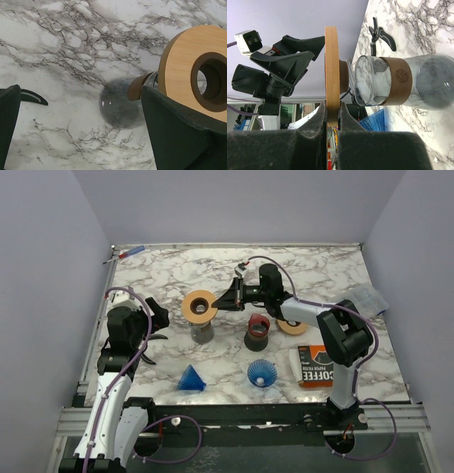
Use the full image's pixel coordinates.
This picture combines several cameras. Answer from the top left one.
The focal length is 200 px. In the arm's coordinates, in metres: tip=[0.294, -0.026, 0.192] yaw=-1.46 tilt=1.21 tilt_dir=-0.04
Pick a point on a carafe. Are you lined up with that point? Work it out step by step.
Carafe: at (122, 104)
Going straight down, the gripper lands at: (41, 110)
Gap right in the picture ≈ 0.141 m
Gap up in the picture ≈ 0.013 m
Picture right, in the arm's axes = (cos(yaw), sin(yaw)) = (cos(-1.46), sin(-1.46)) = (0.111, -0.994)
Picture up, in the arm's axes = (-sin(yaw), cos(yaw)) = (0.994, 0.111)
Move = gap right · picture right + gap up · picture up = 0.141 · (0.111, -0.994) + 0.013 · (0.994, 0.111) = (0.029, -0.139) m
Goal = tip + move = (0.294, -0.026) + (0.029, -0.139) = (0.323, -0.165) m
Length of the move = √(0.029² + (-0.139)²) = 0.142 m
Lined up (within 0.02 m)? 0.142 ≥ 0.02, so no
